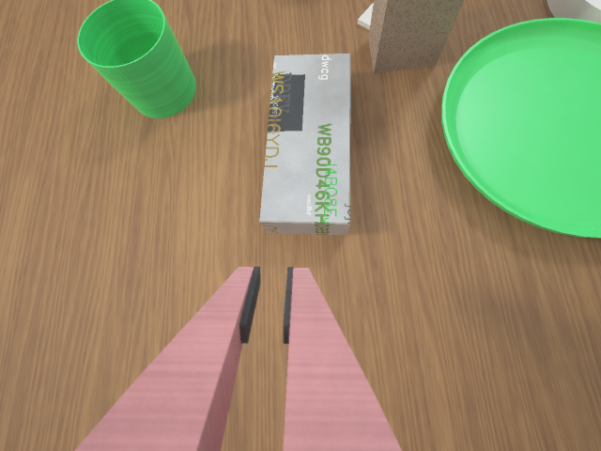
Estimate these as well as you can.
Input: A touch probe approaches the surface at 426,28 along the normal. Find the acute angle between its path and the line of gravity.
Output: 90°
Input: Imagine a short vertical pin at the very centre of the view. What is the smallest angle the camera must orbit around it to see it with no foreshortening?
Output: 73°
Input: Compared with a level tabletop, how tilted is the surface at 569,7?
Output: 90°
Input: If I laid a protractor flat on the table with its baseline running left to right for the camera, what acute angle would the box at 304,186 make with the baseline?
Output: 87°
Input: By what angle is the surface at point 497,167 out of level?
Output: 0°
